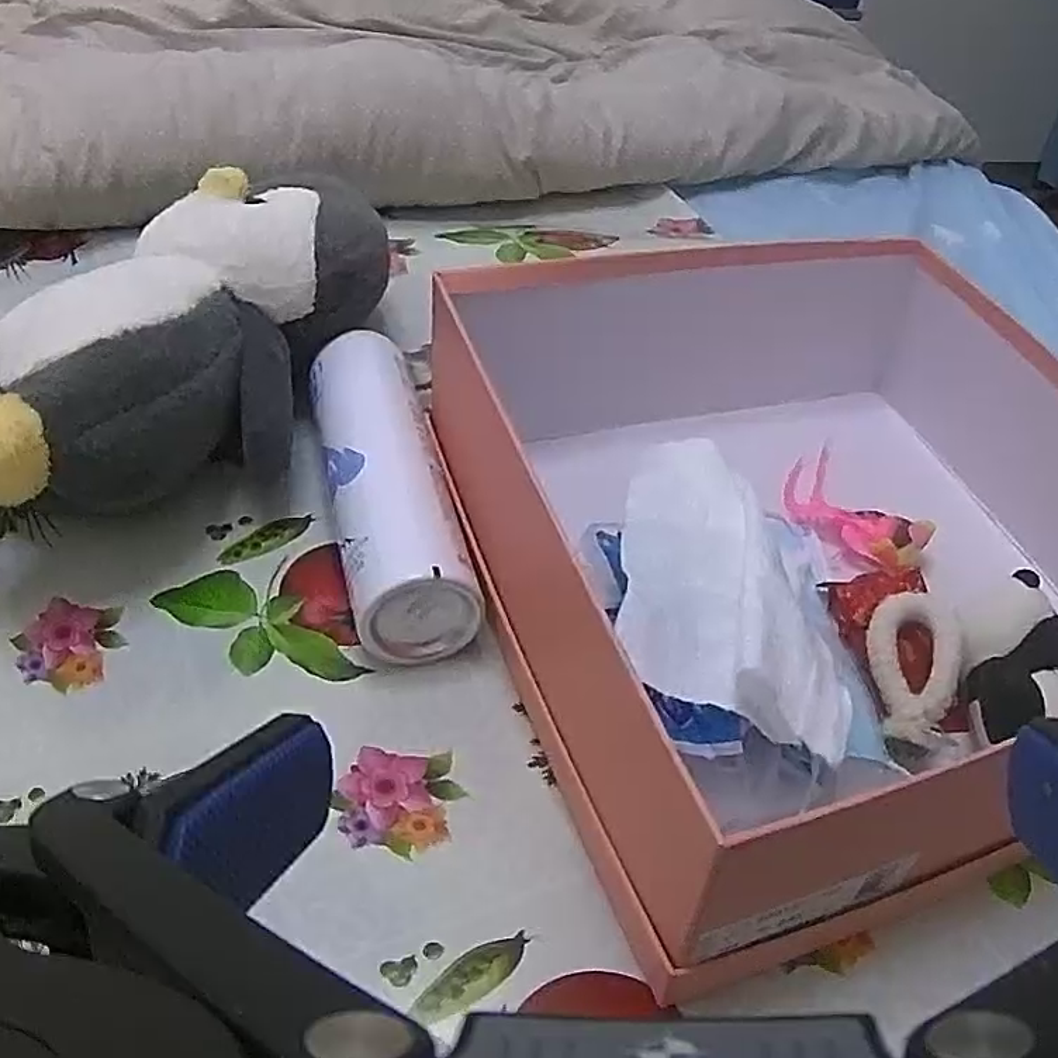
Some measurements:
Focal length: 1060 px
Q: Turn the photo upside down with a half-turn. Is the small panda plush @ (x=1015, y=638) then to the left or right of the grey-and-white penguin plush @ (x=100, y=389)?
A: Left.
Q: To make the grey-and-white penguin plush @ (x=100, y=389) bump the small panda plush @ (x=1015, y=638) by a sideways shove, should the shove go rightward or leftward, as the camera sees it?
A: Rightward.
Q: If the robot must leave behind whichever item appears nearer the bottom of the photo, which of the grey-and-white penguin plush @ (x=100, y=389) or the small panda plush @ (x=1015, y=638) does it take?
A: The grey-and-white penguin plush.
